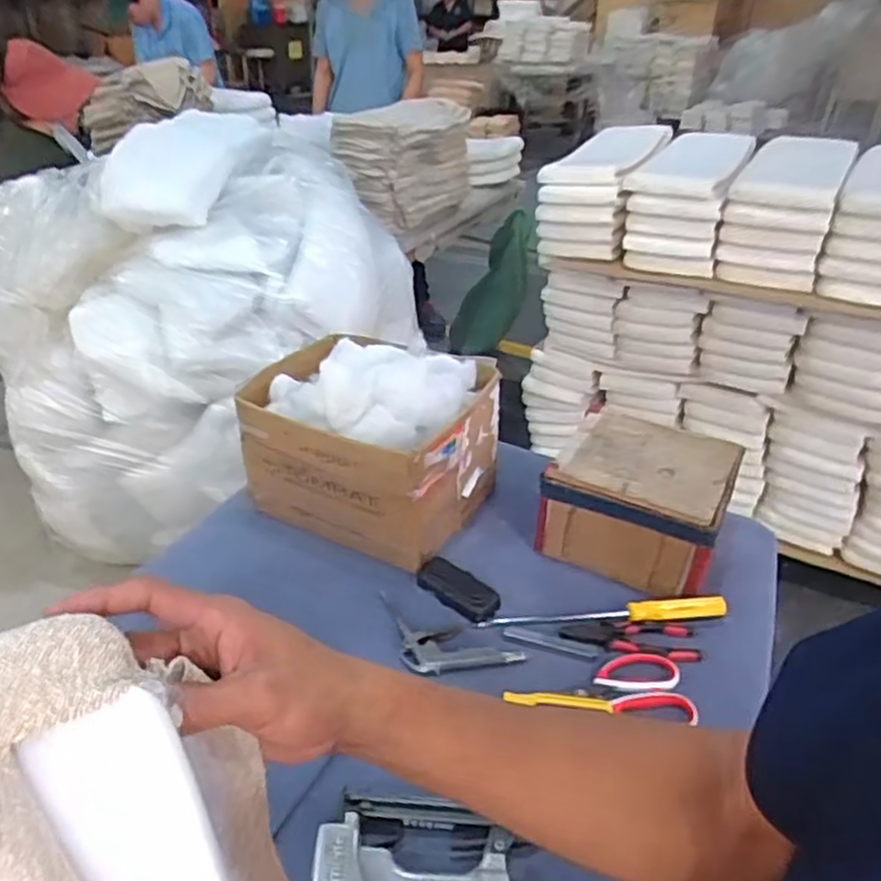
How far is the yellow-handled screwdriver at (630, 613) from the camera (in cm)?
86.3
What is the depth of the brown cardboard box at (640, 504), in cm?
97.9
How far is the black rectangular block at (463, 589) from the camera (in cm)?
92.4
